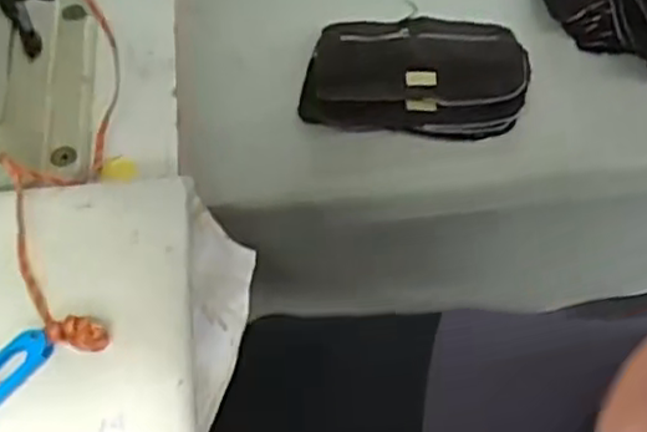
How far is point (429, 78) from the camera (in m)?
0.75
